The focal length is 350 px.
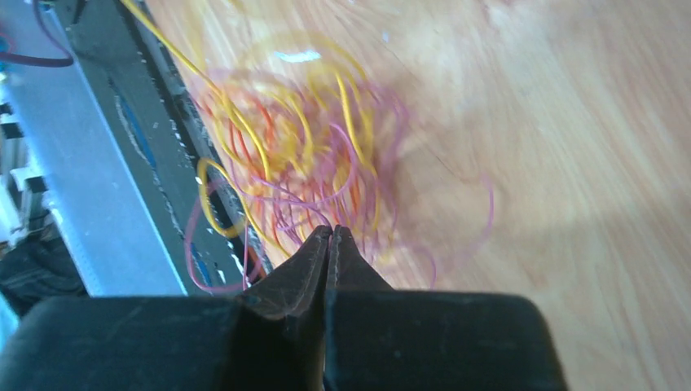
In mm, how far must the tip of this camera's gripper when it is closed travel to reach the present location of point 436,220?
52

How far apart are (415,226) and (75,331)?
152 mm

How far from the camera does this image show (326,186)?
19.2 cm

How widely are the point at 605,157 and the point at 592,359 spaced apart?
0.081m

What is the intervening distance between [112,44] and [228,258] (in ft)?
0.731

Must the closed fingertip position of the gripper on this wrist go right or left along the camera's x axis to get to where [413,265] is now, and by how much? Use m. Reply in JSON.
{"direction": "right", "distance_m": 0.042}

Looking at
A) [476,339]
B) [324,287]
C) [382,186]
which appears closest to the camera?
[476,339]

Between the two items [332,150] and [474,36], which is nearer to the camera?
[474,36]

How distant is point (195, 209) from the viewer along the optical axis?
0.305m

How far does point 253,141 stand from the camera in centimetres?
22.1

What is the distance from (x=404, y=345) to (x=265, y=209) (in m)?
0.212

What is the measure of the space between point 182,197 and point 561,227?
0.288m

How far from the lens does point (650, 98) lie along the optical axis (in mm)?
105

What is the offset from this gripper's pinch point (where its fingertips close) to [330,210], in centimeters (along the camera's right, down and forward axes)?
(0.0, -0.9, 4.6)

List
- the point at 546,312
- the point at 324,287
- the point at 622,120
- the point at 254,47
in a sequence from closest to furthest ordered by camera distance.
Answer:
the point at 324,287
the point at 622,120
the point at 546,312
the point at 254,47

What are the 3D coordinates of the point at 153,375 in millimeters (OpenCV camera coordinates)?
(-16, 15, 29)

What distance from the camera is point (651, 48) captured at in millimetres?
102

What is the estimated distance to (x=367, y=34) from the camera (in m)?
0.158

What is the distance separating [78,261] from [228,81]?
62.2 centimetres

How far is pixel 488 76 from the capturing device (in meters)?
0.132

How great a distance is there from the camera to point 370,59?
16.1 centimetres

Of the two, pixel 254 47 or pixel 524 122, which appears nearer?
pixel 524 122

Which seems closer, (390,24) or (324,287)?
(324,287)

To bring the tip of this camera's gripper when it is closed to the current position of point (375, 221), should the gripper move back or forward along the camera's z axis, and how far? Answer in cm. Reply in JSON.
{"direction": "forward", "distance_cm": 3.6}

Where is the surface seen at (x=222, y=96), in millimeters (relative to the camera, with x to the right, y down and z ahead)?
(-81, -66, 236)

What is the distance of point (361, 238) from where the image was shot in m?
0.191

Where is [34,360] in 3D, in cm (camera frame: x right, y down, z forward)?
(-2.7, 1.5, 3.0)
